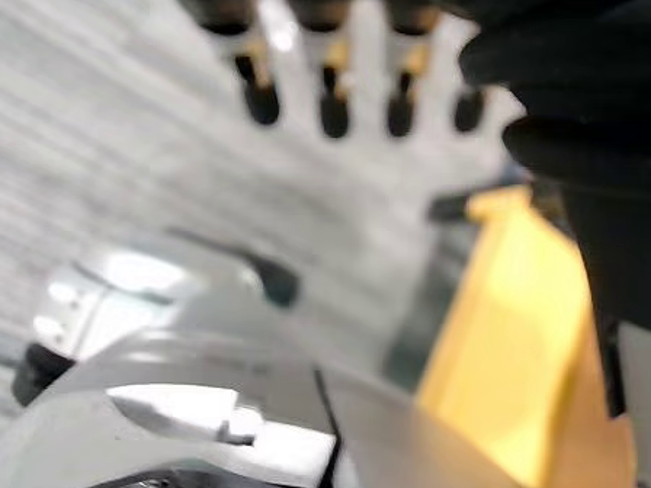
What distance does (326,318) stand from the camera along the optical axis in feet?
1.986

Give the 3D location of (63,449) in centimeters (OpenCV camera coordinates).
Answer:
(-5.4, 4.3, 9.7)

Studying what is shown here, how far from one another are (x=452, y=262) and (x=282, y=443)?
0.629m

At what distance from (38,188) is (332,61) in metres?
0.470

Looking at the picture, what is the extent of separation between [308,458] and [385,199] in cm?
56.9

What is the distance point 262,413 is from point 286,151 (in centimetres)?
51.0

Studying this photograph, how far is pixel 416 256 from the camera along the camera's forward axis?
2.180 ft

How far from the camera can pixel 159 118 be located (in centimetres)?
53.3

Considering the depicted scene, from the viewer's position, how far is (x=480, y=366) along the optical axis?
46.6 centimetres

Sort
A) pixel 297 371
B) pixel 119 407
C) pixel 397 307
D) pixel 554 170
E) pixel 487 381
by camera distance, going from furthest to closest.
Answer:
pixel 397 307 → pixel 487 381 → pixel 297 371 → pixel 119 407 → pixel 554 170

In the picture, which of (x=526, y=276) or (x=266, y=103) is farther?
(x=526, y=276)

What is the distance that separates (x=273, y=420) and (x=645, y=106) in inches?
3.63

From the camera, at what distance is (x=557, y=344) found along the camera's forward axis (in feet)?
1.655

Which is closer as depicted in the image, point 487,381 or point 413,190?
point 487,381

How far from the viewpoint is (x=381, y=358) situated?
2.094 ft

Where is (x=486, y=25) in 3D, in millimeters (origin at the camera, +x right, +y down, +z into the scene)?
(23, -31, 59)

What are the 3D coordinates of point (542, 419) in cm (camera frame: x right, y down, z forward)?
(24.3, 19.5, 48.9)

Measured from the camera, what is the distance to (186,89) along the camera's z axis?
54.4 centimetres

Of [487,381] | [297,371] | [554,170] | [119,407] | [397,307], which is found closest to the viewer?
[554,170]

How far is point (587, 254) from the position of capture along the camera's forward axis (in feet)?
0.218

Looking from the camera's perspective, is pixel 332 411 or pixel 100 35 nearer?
pixel 332 411

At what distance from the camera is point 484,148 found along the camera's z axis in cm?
72.2

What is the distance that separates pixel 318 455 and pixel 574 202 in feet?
0.239
